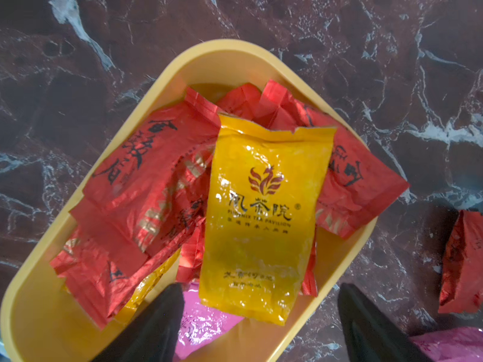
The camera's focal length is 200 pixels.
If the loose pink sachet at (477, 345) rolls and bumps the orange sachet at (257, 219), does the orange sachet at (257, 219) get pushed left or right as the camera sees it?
left

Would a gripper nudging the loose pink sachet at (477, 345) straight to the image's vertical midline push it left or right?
left

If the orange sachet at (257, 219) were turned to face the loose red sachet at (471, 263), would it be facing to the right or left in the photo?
right

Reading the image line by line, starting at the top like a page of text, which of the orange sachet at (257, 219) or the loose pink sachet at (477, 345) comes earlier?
the orange sachet

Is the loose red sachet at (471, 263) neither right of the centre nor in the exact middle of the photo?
no

